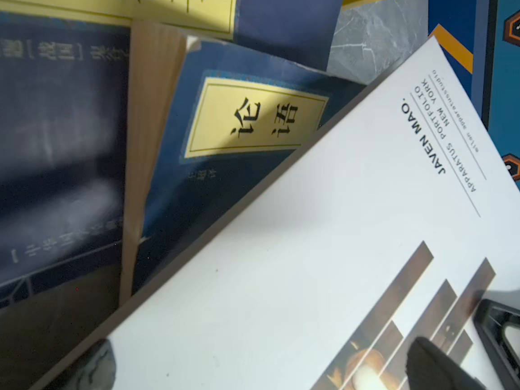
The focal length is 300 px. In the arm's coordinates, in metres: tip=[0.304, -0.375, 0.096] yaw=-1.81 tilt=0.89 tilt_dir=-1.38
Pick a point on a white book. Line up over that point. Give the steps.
White book: pixel (356, 257)
Going straight down, the gripper lands at: (218, 332)
Error right in the image ~ 0.064 m
Error up in the image ~ 0.012 m
Image right, in the arm's axes = (cos(yaw), sin(yaw)) = (cos(-1.81), sin(-1.81)) = (-0.237, -0.972)
Image up, in the arm's axes = (-sin(yaw), cos(yaw)) = (0.972, -0.237)
Move = error right * image right + error up * image up = 0.064 * (-0.237, -0.972) + 0.012 * (0.972, -0.237) = (-0.004, -0.065) m
Goal = tip + move = (0.304, -0.375) + (-0.004, -0.065) = (0.300, -0.440) m
Distance to move = sqrt((-0.004)**2 + (-0.065)**2) = 0.065 m
Already lined up (within 0.02 m)? 0.065 >= 0.02, so no
